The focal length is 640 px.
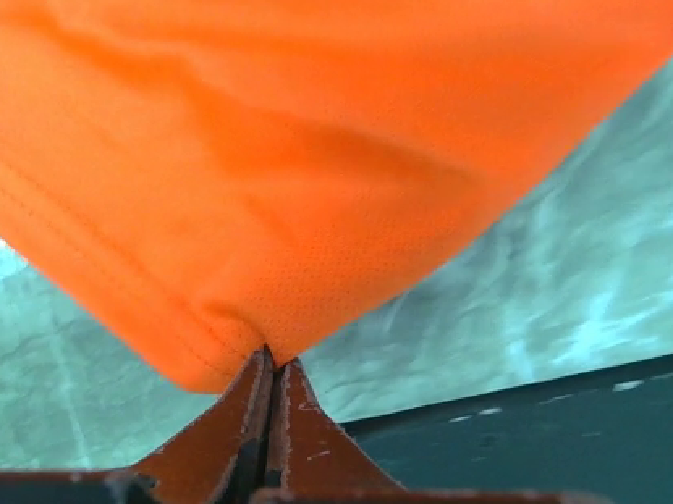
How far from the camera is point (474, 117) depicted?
177 millimetres

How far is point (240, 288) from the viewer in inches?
6.95

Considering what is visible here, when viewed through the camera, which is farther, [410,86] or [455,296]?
[455,296]

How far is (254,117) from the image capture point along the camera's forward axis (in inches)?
6.77

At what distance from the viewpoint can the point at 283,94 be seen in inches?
6.75

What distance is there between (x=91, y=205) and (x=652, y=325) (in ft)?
0.625

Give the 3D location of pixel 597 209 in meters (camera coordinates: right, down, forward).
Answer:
(0.083, -0.013, 0.206)

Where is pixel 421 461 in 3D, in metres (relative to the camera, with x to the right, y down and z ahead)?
(0.030, 0.075, 0.224)

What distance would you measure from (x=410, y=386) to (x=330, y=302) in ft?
0.183

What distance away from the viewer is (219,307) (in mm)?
177

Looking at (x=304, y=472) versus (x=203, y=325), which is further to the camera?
(x=203, y=325)

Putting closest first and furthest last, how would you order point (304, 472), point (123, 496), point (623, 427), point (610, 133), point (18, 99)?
point (123, 496), point (304, 472), point (18, 99), point (610, 133), point (623, 427)

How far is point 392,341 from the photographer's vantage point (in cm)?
20.8

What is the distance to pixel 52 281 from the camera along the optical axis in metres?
0.181

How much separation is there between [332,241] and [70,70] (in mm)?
82

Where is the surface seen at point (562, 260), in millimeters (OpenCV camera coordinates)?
(73, 3, 210)

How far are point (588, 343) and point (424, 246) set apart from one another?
0.081m

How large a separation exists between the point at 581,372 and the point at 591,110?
94 mm

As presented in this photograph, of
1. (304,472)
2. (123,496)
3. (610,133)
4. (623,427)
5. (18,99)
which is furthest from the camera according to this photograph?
(623,427)

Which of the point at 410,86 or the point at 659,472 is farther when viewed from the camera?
the point at 659,472

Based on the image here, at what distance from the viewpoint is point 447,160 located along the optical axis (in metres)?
0.178

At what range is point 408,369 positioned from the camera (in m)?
0.213

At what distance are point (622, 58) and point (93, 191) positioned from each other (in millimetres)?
151
